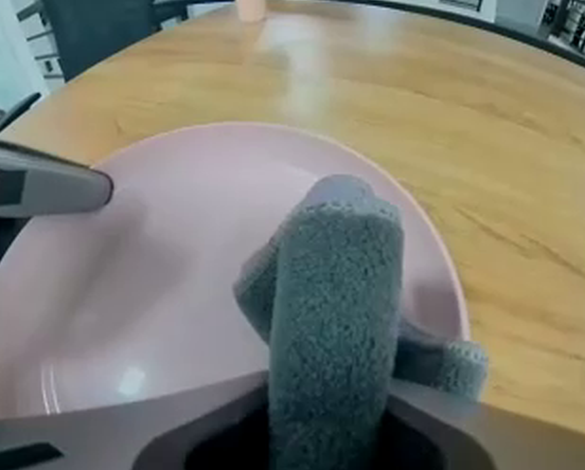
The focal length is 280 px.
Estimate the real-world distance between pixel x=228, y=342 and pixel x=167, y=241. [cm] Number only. 8
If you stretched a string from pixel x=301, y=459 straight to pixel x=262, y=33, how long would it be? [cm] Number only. 55
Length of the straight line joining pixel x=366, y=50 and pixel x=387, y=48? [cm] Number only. 4
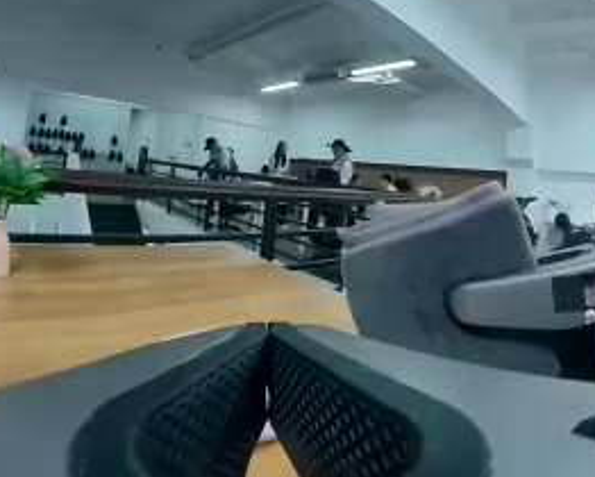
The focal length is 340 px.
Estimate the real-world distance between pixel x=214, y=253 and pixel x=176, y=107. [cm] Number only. 463
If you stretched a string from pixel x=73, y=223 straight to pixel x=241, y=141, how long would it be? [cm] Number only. 288
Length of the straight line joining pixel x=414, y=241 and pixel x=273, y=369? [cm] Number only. 14
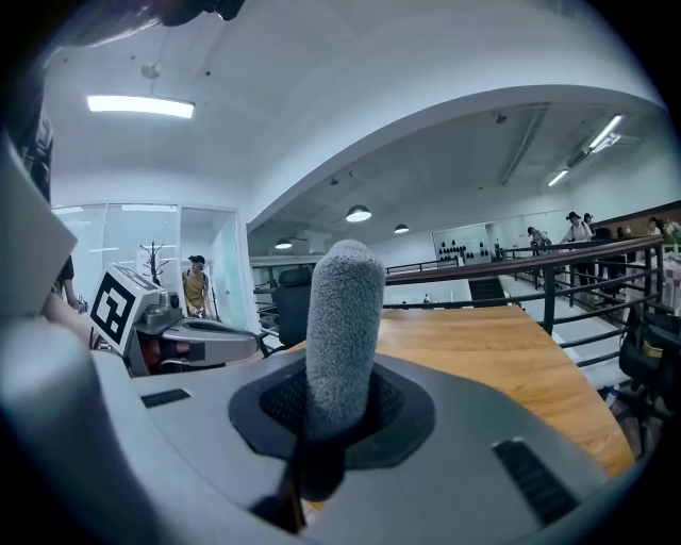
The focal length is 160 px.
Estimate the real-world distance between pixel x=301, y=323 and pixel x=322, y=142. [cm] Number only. 188
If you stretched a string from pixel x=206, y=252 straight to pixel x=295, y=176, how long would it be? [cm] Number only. 295
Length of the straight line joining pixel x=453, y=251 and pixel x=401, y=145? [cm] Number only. 427
